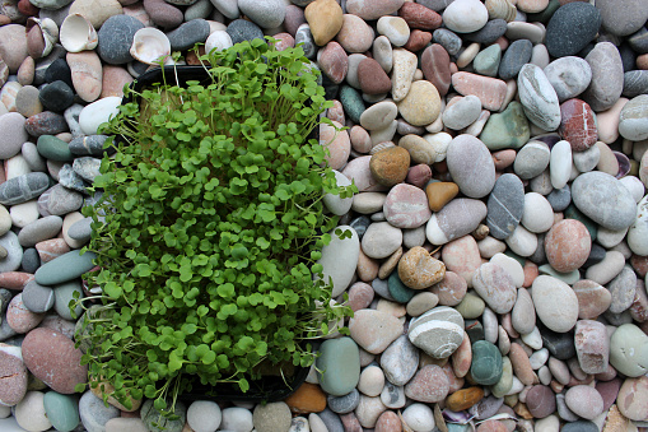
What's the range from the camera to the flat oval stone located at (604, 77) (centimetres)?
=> About 33.6 centimetres
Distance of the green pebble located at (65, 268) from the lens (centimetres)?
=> About 31.7 centimetres
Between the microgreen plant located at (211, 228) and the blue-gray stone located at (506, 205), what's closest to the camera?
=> The microgreen plant
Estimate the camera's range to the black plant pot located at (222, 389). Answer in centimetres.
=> About 31.0 centimetres
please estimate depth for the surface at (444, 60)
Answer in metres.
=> About 0.340 metres
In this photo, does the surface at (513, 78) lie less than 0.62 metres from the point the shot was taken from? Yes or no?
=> Yes
